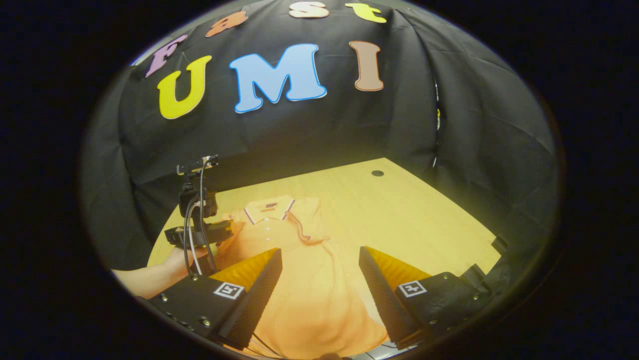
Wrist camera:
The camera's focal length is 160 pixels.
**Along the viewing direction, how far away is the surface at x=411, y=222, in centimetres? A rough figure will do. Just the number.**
38

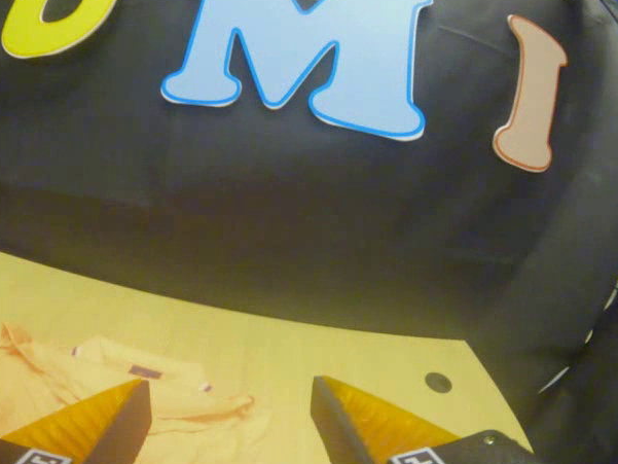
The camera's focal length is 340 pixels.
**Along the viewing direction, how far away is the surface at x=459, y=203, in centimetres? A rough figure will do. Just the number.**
47

